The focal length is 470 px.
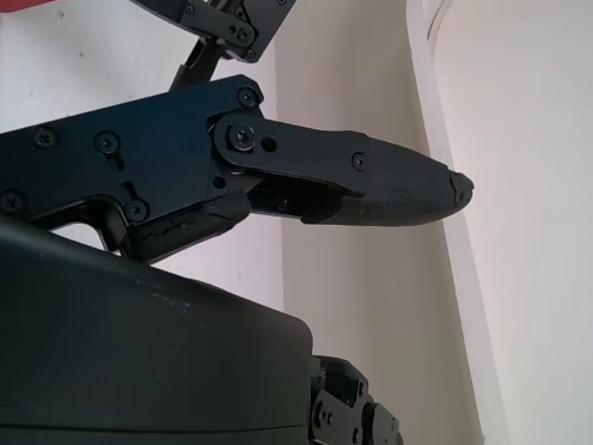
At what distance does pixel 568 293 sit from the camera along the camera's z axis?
62.0 centimetres

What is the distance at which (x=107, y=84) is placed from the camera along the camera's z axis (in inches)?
12.70

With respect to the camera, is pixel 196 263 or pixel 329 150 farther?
pixel 196 263

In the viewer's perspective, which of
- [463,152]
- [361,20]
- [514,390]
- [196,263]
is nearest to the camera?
[196,263]

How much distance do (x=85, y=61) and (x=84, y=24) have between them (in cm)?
2.6

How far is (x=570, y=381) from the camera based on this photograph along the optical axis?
1.928 ft

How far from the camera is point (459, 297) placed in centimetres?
53.0

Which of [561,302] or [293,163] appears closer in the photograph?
[293,163]

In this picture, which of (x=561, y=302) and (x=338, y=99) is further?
(x=338, y=99)

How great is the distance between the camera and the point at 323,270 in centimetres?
68.5

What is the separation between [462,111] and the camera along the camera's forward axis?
0.76 meters

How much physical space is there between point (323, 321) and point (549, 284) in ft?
0.99

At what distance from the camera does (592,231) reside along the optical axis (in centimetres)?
63.8

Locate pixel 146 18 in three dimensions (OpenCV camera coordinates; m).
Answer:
(-0.130, -0.176, 0.393)

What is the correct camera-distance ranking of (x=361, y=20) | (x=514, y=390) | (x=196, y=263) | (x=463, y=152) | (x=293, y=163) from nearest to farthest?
(x=293, y=163), (x=196, y=263), (x=514, y=390), (x=463, y=152), (x=361, y=20)

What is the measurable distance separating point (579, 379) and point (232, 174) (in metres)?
0.64

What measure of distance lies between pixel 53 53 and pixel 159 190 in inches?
9.64

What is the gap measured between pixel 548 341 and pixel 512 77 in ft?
1.35

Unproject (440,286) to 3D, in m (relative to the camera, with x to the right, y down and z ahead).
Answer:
(0.188, 0.084, 0.629)

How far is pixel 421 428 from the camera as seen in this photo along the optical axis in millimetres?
593

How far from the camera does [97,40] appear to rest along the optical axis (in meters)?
0.32

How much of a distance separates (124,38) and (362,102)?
21.77 inches

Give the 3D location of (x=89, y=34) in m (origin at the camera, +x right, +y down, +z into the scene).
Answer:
(-0.140, -0.127, 0.306)
